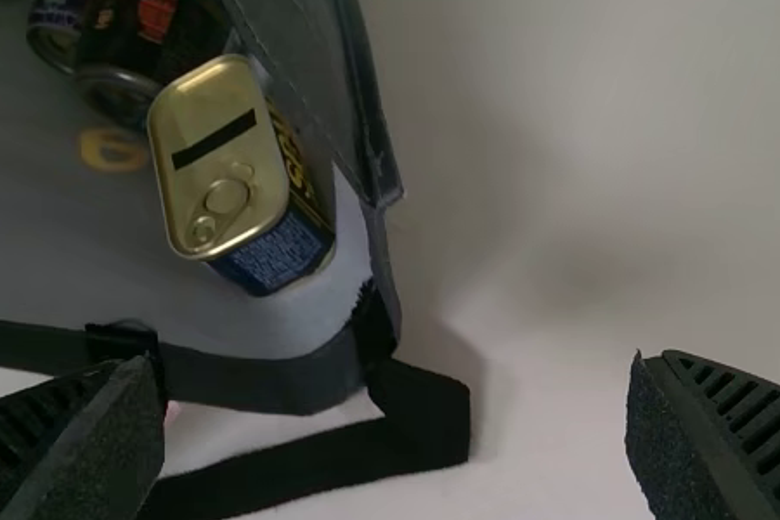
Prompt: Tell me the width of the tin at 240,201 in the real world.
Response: 2.4 inches

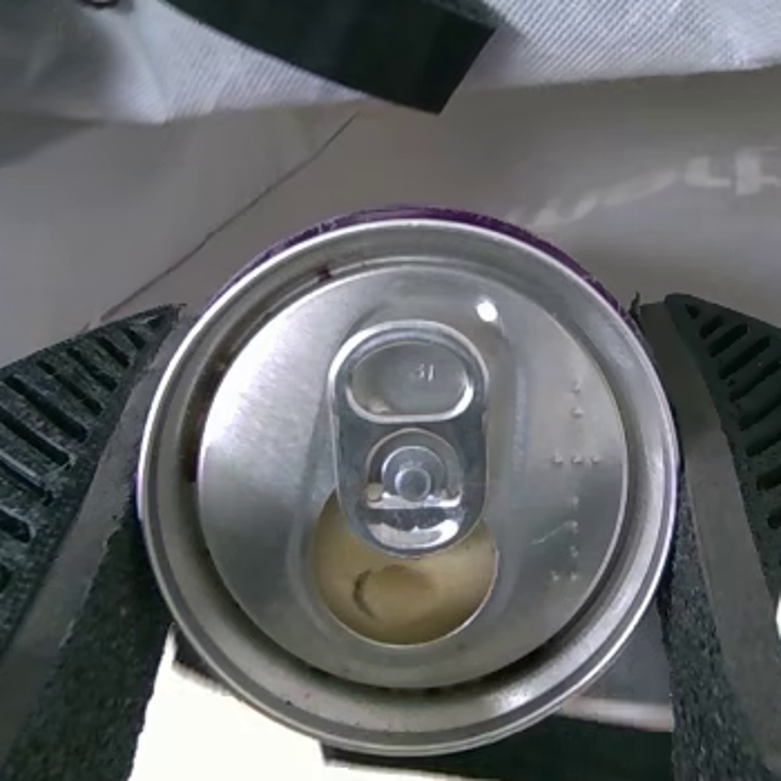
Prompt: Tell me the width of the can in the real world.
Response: 2.1 inches

